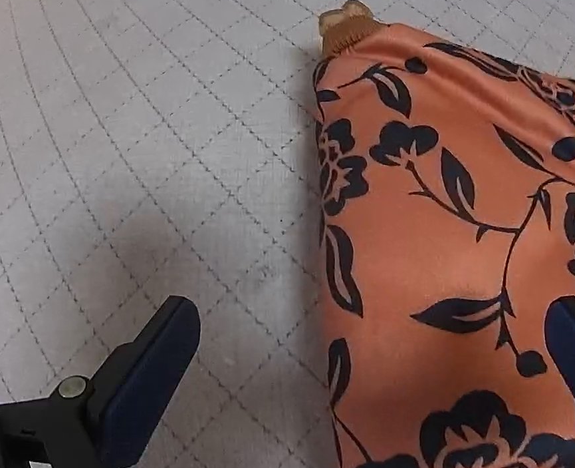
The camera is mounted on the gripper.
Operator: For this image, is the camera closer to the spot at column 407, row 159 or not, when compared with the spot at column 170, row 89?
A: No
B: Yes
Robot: B
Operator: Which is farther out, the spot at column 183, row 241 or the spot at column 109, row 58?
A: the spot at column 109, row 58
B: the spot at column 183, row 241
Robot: A
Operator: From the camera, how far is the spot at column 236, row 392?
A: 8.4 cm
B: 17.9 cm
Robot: B
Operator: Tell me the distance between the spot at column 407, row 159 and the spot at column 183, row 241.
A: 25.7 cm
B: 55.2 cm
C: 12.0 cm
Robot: C
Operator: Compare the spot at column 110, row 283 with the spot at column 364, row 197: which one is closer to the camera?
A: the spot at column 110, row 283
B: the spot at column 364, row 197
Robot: B
